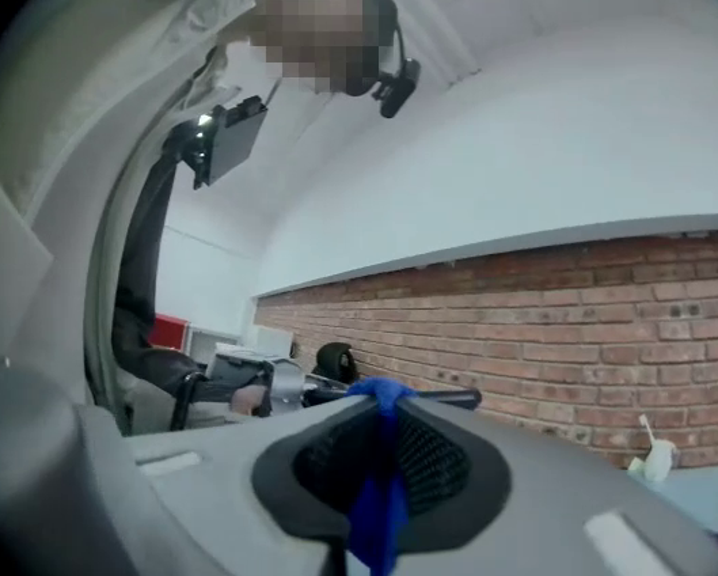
Which has the lower depth value, the point at x=422, y=144 or the point at x=251, y=319?

The point at x=422, y=144

Estimate the distance from the camera to the point at x=306, y=352. Give it in m.

Approximately 1.62 m

is the point at x=391, y=341 behind the point at x=486, y=351 depth-wise
Answer yes or no.

Yes

How far away from the viewer does the point at x=236, y=334 sit, in m?

Approximately 3.24 m

Distance of the point at x=289, y=146 from the lens, in m?

Approximately 2.22 m

